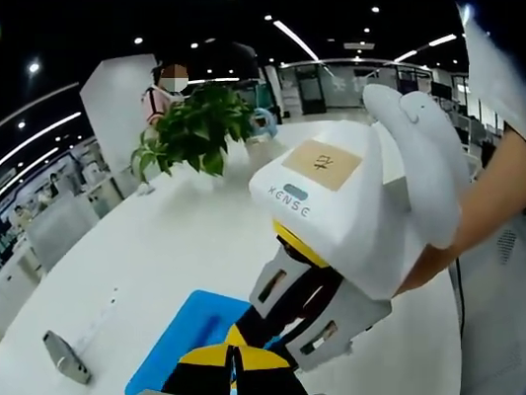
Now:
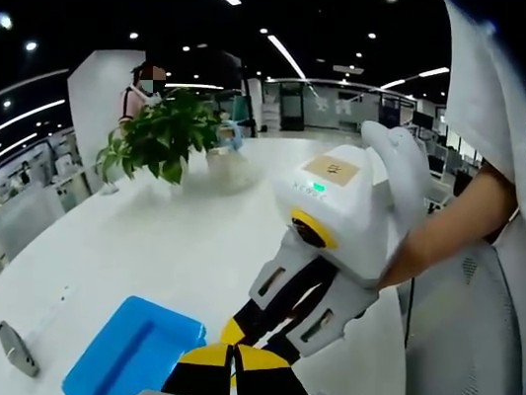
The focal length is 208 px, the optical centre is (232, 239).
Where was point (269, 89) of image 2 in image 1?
[285, 74]
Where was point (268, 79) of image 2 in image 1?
[282, 65]
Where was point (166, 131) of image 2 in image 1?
[202, 124]
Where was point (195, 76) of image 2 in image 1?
[209, 71]
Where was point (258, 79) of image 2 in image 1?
[272, 66]
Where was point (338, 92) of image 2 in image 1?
[354, 70]
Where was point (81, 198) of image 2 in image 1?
[113, 204]
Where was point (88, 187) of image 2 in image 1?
[119, 191]
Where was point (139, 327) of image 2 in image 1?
[205, 322]
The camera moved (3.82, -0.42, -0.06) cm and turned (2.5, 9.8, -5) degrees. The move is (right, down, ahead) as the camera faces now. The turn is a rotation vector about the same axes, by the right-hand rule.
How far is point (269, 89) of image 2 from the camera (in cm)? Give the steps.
In image 1: (285, 74)
Lens distortion: too large to triangulate
Depth by eye ≈ 441.6 cm
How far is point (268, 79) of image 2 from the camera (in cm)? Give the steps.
In image 1: (282, 65)
Lens distortion: too large to triangulate
Depth by eye ≈ 424.6 cm
